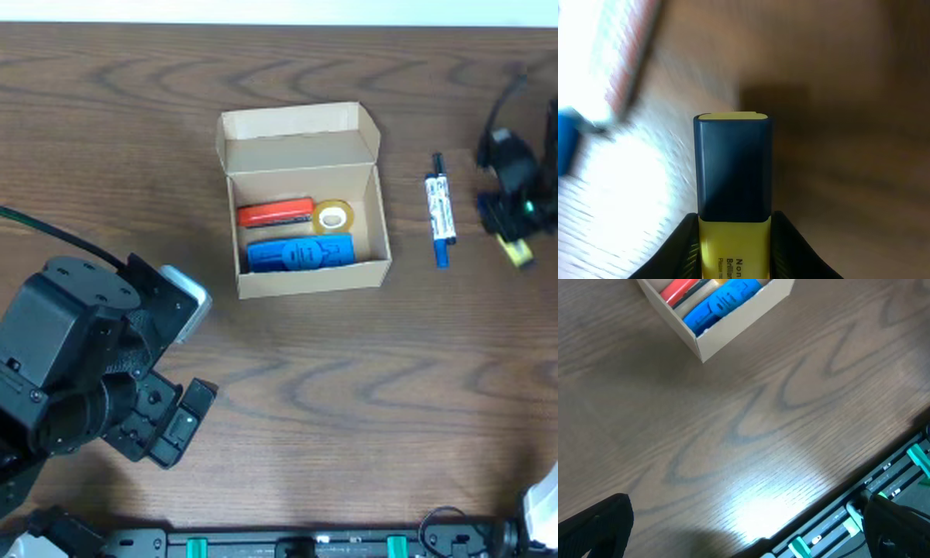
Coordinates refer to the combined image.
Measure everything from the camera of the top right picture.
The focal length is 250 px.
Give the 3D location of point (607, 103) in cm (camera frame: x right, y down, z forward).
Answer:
(-4.8, -1.3, 8.8)

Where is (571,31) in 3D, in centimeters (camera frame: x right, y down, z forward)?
(-5.8, -3.6, 8.2)

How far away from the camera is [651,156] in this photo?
0.108 meters

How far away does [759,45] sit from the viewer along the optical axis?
9.7 centimetres

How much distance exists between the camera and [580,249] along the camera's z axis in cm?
12.0

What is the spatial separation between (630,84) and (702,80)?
1.08 inches

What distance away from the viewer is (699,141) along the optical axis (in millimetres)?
70

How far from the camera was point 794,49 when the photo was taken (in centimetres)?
9.8

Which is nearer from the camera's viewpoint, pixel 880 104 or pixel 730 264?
pixel 730 264

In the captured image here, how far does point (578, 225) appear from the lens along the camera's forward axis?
117 mm

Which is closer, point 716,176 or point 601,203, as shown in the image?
point 716,176

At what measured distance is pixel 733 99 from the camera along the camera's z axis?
0.336 feet

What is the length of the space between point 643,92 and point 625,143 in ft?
0.077

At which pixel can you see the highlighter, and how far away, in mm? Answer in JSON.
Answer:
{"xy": [733, 193], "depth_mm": 72}

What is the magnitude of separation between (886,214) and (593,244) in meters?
0.139

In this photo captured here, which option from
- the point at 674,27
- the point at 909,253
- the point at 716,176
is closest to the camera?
the point at 716,176

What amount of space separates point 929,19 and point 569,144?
0.484 feet

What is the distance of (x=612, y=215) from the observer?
115 millimetres
